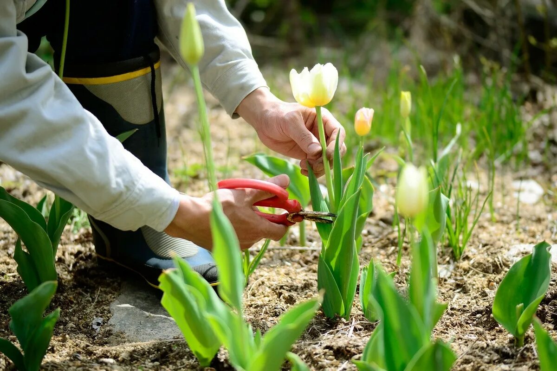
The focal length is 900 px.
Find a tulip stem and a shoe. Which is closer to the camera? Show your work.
Tulip stem: at (205, 129), depth ≈ 103.1 cm
Shoe: at (148, 143), depth ≈ 143.7 cm
Comparison: 103.1 < 143.7
Answer: tulip stem
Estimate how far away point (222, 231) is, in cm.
100.3
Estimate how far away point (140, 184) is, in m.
1.132
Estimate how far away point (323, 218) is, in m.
1.230
